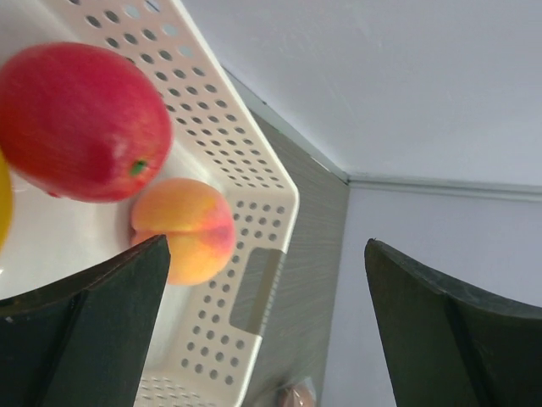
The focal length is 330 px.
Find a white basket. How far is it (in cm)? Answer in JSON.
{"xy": [201, 358], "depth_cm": 29.1}
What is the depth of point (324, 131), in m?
0.537
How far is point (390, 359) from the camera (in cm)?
11.7
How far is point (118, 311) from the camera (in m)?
0.099
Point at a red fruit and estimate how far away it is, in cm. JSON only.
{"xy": [85, 125], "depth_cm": 13.6}
